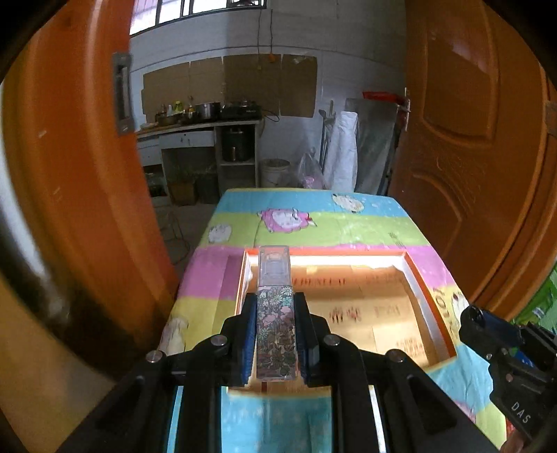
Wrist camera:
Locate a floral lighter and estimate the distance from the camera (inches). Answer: (x=275, y=314), 4 inches
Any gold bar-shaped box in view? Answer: No
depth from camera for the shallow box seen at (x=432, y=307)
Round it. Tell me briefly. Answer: I'd estimate 10 inches.
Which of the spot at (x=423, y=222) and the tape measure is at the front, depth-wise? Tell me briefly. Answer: I can't tell, because I don't see any tape measure.
